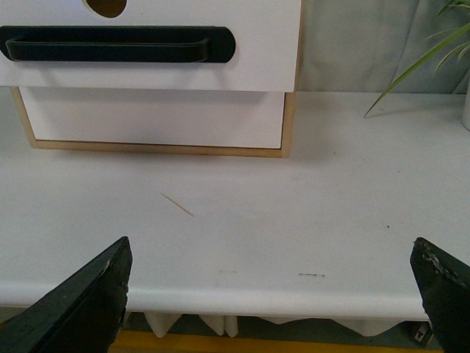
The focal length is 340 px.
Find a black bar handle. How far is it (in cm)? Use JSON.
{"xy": [32, 44], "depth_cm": 28.0}
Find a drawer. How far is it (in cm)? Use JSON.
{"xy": [262, 22], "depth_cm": 27.4}
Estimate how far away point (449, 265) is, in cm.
8.5
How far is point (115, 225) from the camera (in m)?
0.330
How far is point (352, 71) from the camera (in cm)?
63.1
